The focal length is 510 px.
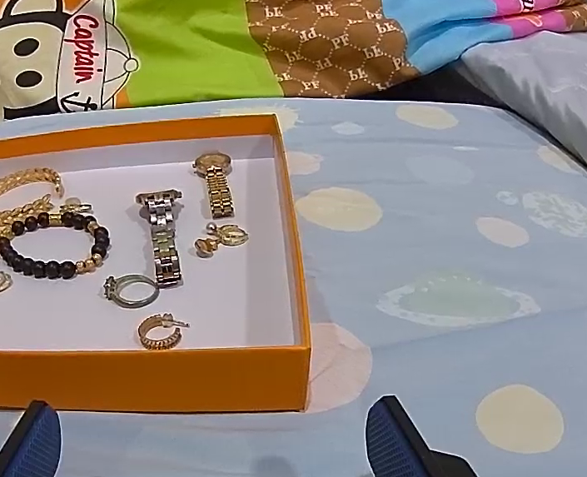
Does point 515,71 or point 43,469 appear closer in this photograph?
point 43,469

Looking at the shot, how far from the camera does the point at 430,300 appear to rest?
0.737 feet

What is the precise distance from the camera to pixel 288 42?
501 millimetres

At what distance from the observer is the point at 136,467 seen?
15.3cm

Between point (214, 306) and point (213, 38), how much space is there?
15.15 inches

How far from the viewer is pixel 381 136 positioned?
373 mm

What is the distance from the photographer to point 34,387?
0.164 metres

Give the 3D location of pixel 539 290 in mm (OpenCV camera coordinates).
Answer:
(120, 23, 230)

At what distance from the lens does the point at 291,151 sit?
0.352 meters

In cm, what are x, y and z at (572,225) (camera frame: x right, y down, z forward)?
(16.9, -1.1, 27.9)

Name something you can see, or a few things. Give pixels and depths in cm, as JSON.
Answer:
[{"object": "orange tray", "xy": [77, 381], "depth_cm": 16.3}]

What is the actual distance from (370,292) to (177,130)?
18.0 cm

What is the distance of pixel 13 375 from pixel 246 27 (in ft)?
1.473

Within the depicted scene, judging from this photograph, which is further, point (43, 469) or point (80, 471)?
point (80, 471)

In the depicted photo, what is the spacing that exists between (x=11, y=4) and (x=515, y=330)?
53.8 cm

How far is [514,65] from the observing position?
1.414 ft

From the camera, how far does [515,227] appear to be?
27.5 centimetres

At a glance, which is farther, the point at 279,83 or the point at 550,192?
the point at 279,83
